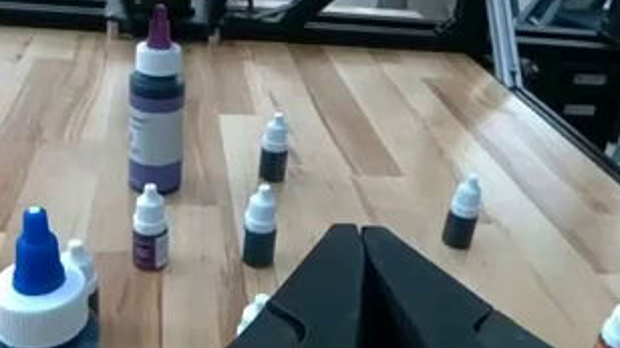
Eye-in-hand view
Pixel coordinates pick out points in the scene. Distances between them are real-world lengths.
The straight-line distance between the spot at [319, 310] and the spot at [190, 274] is 30 cm.
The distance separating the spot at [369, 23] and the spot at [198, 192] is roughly 41 cm.
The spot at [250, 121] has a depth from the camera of 55 cm.
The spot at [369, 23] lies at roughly 77 cm from the camera.
